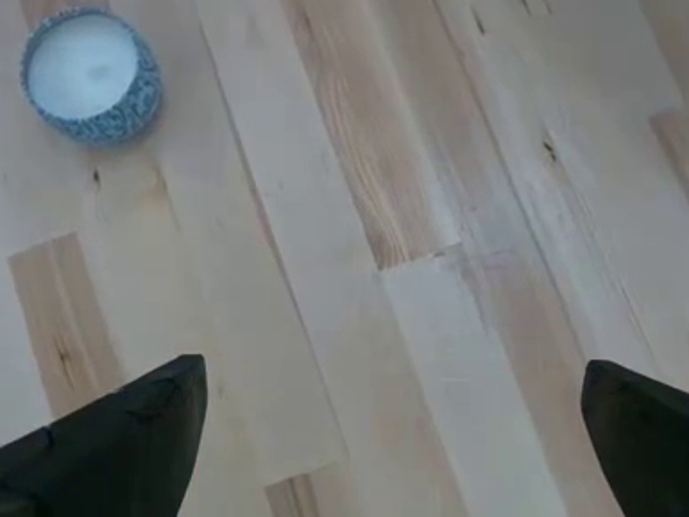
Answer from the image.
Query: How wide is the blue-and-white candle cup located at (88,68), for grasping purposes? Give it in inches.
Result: 3 in.
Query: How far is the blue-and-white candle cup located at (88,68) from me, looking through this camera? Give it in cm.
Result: 28 cm.
